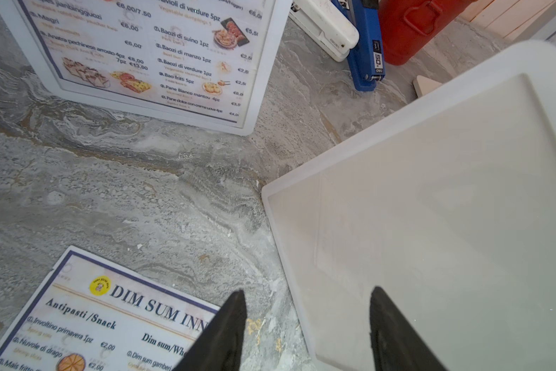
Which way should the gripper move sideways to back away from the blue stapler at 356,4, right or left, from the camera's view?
Left
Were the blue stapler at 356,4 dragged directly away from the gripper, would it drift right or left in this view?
Right
